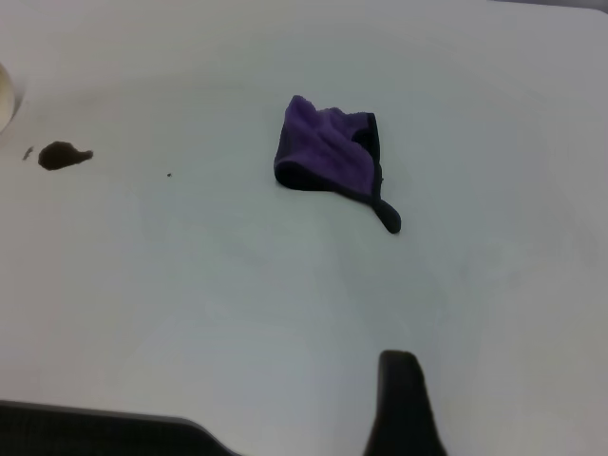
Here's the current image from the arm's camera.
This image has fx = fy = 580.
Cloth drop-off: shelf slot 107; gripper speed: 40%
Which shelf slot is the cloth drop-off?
Slot 107

Estimate the distance from the camera to point (296, 232).
~58 centimeters

farther from camera: the stain seen at (63, 155) than point (234, 424)?
Yep

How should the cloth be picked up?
Pinch a raised fold gently

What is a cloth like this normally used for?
It is normally used for wiping or cleaning surfaces.

How far does the rag seen at (328, 157) lie from the point of view of this shot?
~62 centimeters

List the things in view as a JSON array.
["purple cloth with black edging", "white surface", "dark brown spot", "black gripper parts"]

